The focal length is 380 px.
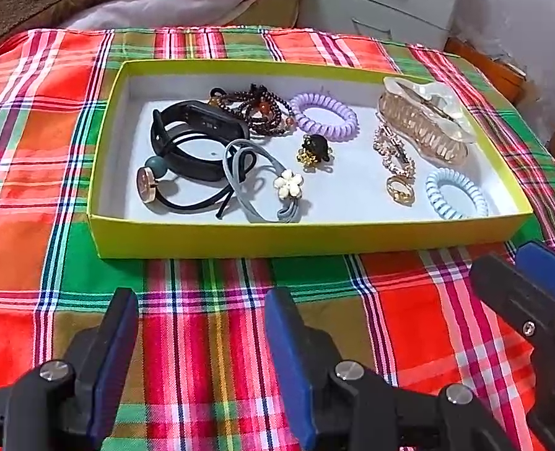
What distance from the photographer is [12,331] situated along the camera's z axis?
0.14 m

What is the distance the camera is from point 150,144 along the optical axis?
23.5cm

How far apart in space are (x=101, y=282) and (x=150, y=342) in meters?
0.04

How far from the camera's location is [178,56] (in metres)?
0.31

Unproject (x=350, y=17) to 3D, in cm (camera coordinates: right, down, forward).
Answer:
(20.3, -50.7, 83.8)

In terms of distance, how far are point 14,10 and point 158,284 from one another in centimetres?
44.0

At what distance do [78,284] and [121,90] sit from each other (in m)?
0.14

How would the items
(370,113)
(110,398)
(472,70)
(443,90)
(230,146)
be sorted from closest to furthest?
(110,398) → (230,146) → (443,90) → (370,113) → (472,70)

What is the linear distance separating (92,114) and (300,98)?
0.16 metres

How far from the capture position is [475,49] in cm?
97.8

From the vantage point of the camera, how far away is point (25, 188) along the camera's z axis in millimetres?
193

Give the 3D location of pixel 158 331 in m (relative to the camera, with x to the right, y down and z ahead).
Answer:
(-0.052, 0.049, 0.162)

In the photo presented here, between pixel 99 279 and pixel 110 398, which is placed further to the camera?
pixel 99 279

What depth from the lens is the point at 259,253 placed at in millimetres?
194

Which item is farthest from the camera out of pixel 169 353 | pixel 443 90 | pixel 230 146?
pixel 443 90

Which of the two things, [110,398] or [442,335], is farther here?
[442,335]

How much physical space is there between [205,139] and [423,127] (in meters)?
0.16

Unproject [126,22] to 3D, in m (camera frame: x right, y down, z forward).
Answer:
(-0.202, -0.286, 0.449)

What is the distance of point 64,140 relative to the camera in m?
0.22

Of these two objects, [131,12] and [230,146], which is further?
[131,12]

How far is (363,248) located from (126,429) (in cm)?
14.9

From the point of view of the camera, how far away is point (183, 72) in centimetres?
25.7

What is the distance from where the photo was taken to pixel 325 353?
9.1 centimetres
